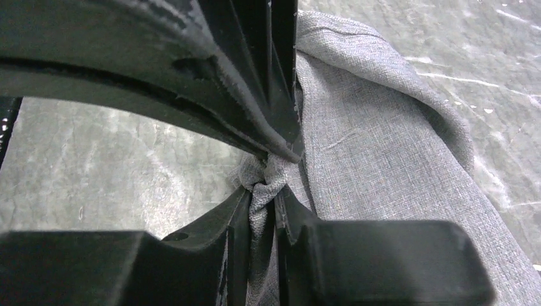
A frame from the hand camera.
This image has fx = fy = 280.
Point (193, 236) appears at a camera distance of 73 millimeters.
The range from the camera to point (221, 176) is 171 millimeters.
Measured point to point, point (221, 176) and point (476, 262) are 150 millimeters apart.
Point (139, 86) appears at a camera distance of 60 millimeters.
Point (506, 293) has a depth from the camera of 130 millimeters.
